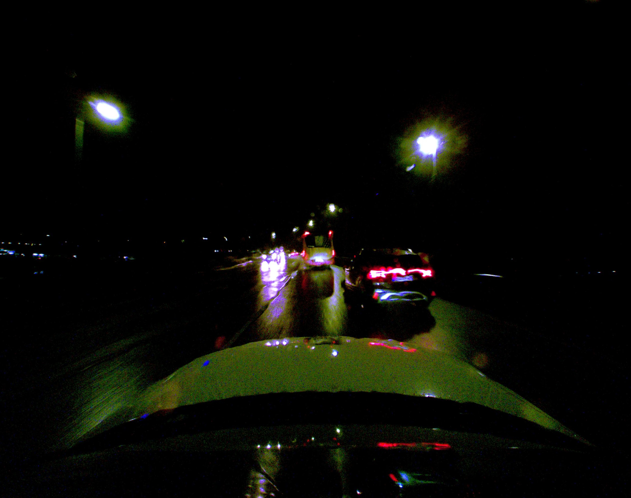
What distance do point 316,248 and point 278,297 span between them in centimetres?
1091

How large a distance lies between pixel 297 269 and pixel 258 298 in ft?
37.1

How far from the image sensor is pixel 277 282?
38.3 ft

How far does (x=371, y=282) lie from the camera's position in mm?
5106

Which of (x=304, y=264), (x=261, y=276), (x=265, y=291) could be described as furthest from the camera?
(x=304, y=264)

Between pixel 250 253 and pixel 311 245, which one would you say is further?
pixel 250 253

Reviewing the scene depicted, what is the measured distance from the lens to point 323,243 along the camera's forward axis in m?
18.6

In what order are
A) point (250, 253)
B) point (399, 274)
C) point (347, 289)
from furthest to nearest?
point (250, 253)
point (347, 289)
point (399, 274)

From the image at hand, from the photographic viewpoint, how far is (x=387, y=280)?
16.9ft

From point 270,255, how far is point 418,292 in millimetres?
31503

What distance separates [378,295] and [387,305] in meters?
0.28

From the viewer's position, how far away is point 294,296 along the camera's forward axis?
26.5 feet

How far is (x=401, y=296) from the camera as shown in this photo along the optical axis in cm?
506

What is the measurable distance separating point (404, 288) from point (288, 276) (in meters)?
9.67

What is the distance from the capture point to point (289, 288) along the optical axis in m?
9.75

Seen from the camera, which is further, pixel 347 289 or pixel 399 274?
pixel 347 289

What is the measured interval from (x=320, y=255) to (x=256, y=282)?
7.58 m

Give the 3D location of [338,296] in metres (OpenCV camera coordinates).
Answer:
(0.64, 1.60, 7.89)

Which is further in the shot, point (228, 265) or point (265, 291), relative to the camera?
point (228, 265)

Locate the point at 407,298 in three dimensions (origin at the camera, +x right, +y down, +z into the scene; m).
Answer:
(1.88, 1.09, 5.08)

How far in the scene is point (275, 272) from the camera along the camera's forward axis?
56.2ft

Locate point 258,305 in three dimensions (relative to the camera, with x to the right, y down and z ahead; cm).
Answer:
(-175, 162, 673)

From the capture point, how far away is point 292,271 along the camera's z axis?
18.1 meters
